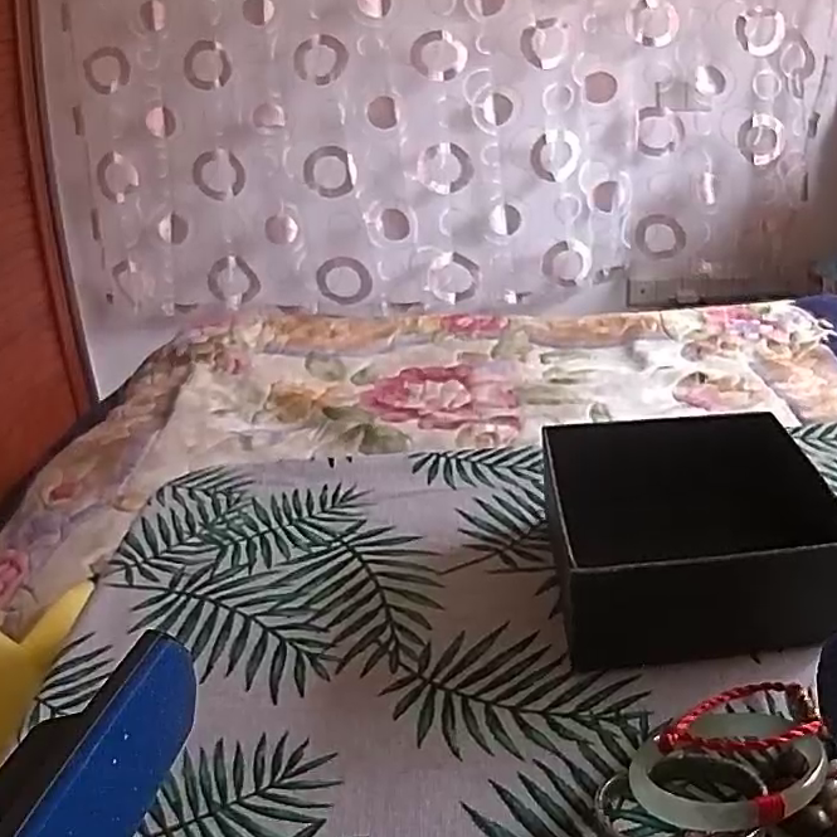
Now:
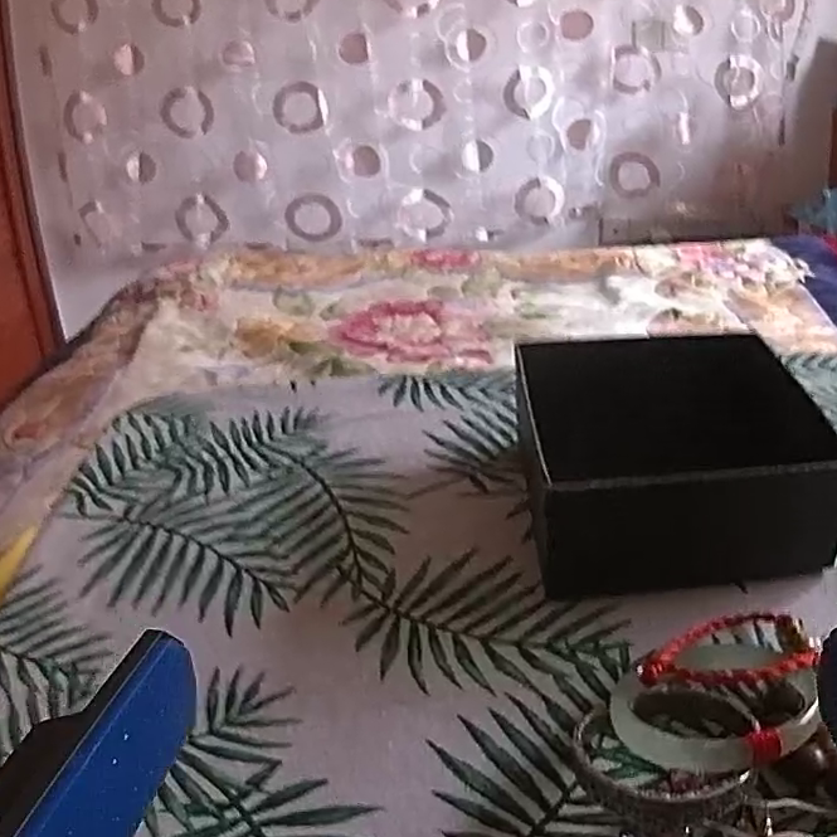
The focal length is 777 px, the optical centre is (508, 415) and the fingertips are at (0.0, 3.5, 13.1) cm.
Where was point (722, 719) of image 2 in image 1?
[734, 783]
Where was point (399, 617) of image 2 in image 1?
[434, 688]
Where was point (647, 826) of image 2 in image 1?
out of view
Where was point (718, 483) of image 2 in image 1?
[736, 562]
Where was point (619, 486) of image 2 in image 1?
[640, 567]
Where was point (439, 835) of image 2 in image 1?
out of view
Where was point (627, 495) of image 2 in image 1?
[647, 573]
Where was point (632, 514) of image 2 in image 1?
[655, 591]
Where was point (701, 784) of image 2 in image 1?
out of view
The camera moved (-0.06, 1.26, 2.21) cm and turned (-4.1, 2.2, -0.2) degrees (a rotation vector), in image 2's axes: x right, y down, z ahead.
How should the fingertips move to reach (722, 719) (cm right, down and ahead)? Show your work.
Same point in image 1: (734, 783)
Lens distortion: too large to triangulate
Depth by eye ≈ 24.6 cm
Right of the camera ≈ 7.4 cm
Down from the camera ≈ 10.5 cm
From the fingertips = (right, down, depth) - fingertips = (7.4, 10.5, 24.6) - (0.0, 3.5, 13.1) = (7.4, 7.0, 11.5) cm
If I closed now, would that point be between the fingertips? no
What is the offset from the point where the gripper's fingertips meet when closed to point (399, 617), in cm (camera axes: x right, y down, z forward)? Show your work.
Same point in image 1: (434, 688)
Lens distortion: too large to triangulate
Depth by eye ≈ 30.1 cm
Right of the camera ≈ -4.3 cm
Down from the camera ≈ 8.1 cm
From the fingertips = (right, down, depth) - fingertips = (-4.3, 8.1, 30.1) - (0.0, 3.5, 13.1) = (-4.3, 4.6, 17.0) cm
If I closed now, would that point be between the fingertips? no
